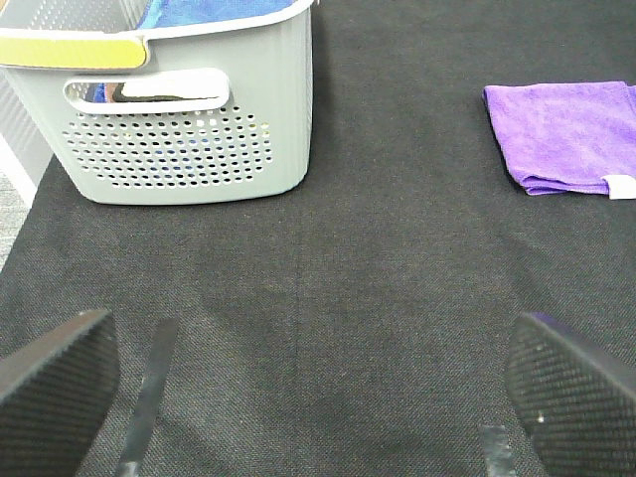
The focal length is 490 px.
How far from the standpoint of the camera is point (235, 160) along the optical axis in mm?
447

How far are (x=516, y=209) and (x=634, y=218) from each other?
0.10 m

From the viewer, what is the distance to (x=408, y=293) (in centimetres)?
41.3

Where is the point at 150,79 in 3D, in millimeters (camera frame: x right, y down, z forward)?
(-123, -101, 366)

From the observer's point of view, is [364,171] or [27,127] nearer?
[364,171]

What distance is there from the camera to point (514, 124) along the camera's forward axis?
1.761 ft

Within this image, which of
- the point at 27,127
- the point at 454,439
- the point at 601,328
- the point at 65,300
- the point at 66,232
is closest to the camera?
the point at 454,439

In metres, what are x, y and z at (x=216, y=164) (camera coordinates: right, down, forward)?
(-0.091, -0.048, 0.447)

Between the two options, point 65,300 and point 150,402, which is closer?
point 150,402

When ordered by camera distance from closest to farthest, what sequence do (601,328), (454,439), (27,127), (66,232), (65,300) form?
(454,439) < (601,328) < (65,300) < (66,232) < (27,127)

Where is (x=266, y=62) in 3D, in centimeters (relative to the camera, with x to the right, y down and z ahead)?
(-3.7, -11.7, 37.2)

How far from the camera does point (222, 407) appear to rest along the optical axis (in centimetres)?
35.6

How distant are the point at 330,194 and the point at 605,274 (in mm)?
253

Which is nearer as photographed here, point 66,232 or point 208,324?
point 208,324

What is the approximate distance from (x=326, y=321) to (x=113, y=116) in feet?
0.78

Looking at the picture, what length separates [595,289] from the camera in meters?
0.41

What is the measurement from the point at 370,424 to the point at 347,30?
1.796 ft

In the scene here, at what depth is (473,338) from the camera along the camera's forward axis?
384mm

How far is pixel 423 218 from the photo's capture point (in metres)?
0.47

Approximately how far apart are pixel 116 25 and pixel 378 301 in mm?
486

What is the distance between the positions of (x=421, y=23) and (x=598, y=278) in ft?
1.48

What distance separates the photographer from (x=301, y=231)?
1.521ft

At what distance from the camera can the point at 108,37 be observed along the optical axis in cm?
33.4
